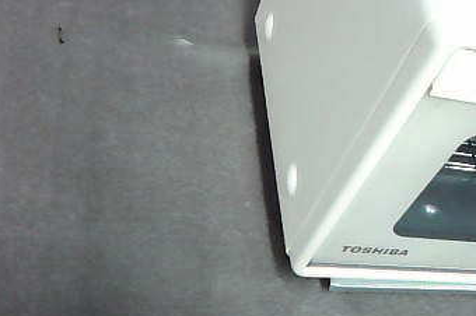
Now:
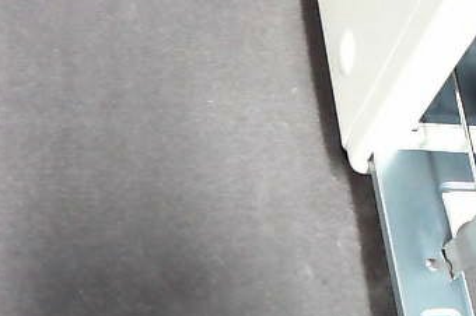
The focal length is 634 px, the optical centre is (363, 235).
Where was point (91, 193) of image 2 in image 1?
[71, 295]
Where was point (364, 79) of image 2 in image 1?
[305, 206]
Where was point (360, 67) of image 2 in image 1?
[302, 197]
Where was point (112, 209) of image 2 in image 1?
[89, 309]
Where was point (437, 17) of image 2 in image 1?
[358, 173]
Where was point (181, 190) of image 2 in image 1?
[148, 292]
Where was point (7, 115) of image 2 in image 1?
[2, 228]
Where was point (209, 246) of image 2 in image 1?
out of view
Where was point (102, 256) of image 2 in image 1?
out of view
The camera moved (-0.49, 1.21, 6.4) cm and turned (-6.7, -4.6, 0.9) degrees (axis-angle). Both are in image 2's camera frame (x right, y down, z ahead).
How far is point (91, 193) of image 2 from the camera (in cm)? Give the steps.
In image 1: (71, 295)
Lens distortion: small
With the camera's turn undone = (71, 295) rotated by (6.7, 4.6, -0.9) degrees = (132, 224)
Disparity in x = 132 - 91 = 41 px
Pixels from centre = 132 - 363 = -231 px
Depth = (focal length · move right - pixels from centre · move ahead) / disparity = (634 · (-0.49) - (-231) · 6.4) / 41 = (-310.66 - (-1478.4)) / 41 = 1167.74 / 41 = 28.5 cm
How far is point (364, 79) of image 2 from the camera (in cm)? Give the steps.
In image 1: (305, 206)
Lens distortion: small
With the camera's turn undone = (305, 206) rotated by (6.7, 4.6, -0.9) degrees = (355, 132)
Disparity in y = 132 - 79 = 53 px
Pixels from centre = 132 - 235 = -103 px
Depth = (focal length · move down - pixels from centre · move ahead) / disparity = (634 · 1.21 - (-103) · 6.4) / 53 = (767.14 - (-659.2)) / 53 = 1426.34 / 53 = 26.9 cm
